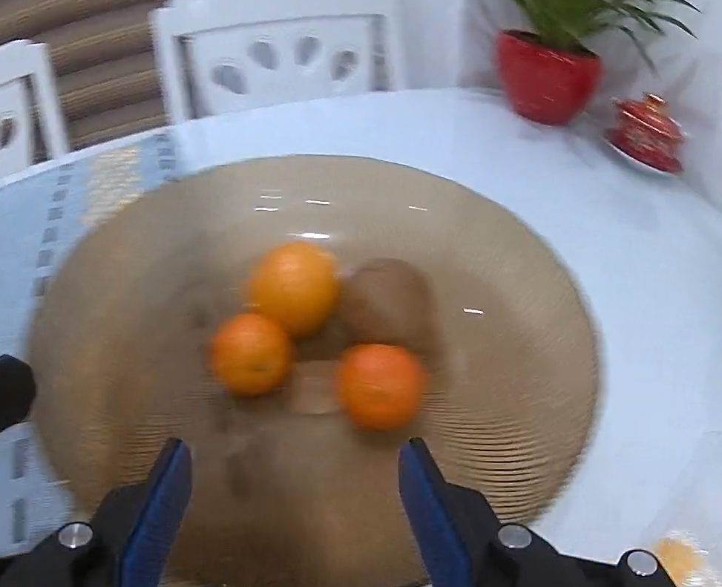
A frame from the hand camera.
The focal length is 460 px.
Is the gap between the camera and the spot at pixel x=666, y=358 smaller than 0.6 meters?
Yes.
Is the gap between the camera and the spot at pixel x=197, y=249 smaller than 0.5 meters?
Yes.
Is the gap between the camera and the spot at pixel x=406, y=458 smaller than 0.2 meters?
Yes.
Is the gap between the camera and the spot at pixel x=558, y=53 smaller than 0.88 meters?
Yes.
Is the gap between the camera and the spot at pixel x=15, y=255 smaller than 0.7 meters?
Yes.
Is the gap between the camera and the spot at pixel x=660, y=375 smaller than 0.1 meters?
No.
